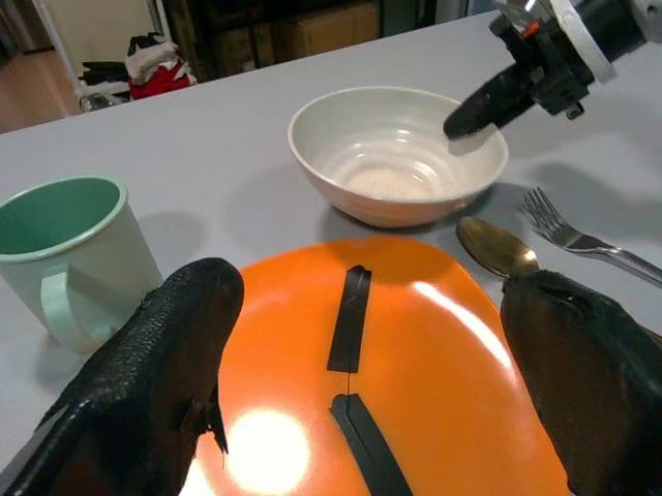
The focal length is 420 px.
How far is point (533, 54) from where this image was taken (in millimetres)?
273

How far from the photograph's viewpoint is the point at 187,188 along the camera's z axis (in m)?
0.406

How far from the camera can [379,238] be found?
29.8cm

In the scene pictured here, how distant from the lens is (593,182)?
362mm

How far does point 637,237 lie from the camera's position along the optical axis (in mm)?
308

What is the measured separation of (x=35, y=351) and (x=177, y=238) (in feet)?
0.410

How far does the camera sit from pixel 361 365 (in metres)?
0.242

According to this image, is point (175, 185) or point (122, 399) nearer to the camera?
point (122, 399)

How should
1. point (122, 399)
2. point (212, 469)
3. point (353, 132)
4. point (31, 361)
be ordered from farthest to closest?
point (353, 132), point (31, 361), point (212, 469), point (122, 399)

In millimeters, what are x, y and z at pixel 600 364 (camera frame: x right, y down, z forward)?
(40, 18, 66)

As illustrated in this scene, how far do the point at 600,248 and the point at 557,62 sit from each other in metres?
0.132

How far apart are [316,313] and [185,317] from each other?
0.202 m

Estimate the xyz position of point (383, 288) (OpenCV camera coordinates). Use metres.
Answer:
(0.028, 0.025, 0.279)

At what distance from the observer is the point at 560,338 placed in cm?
7.7

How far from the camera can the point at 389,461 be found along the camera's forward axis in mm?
201

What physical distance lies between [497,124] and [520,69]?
0.045 metres

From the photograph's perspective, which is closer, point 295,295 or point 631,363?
point 631,363

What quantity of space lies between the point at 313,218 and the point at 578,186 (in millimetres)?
224

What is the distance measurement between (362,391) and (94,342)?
14.9 cm

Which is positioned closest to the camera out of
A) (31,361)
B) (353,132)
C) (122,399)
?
(122,399)

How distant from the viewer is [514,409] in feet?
0.698

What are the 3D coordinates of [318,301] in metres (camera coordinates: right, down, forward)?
(-0.014, 0.033, 0.277)

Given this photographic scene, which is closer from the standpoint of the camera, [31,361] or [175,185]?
[31,361]
